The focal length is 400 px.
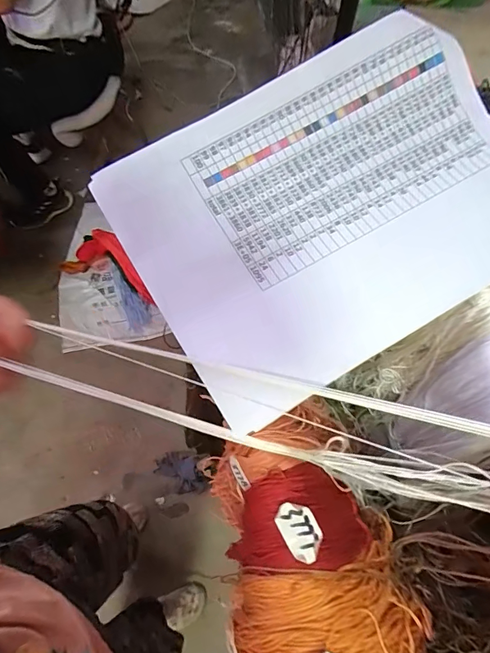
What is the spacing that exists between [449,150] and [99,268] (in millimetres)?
1392

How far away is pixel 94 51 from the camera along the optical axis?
139.1 centimetres

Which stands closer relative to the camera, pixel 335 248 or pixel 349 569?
pixel 349 569

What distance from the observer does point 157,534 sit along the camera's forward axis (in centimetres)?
110.3

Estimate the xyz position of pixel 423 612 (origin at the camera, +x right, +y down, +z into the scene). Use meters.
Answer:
(0.107, 0.175, 0.230)

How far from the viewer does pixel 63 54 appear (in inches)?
54.50

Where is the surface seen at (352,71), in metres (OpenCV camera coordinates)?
(0.076, -0.179, 0.313)

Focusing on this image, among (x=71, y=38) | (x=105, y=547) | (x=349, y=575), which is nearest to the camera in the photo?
(x=349, y=575)

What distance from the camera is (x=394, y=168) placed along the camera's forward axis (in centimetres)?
31.4

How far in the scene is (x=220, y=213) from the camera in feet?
0.969

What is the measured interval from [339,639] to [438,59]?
15.24 inches

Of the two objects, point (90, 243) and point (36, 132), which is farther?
point (36, 132)

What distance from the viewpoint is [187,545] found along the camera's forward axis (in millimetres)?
1089

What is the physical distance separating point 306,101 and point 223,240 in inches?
4.77

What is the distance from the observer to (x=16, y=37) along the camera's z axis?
1316mm

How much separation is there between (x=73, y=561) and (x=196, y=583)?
68.7cm

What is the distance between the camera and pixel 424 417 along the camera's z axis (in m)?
0.231

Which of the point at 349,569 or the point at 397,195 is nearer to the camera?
the point at 349,569

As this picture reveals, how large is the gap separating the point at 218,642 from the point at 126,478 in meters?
0.513

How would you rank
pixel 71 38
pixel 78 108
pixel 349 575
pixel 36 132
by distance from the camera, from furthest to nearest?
pixel 36 132
pixel 78 108
pixel 71 38
pixel 349 575

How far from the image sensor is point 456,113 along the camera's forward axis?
328 millimetres

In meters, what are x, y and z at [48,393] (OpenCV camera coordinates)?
(-0.639, 0.231, 1.272)

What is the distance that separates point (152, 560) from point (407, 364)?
1.050 metres
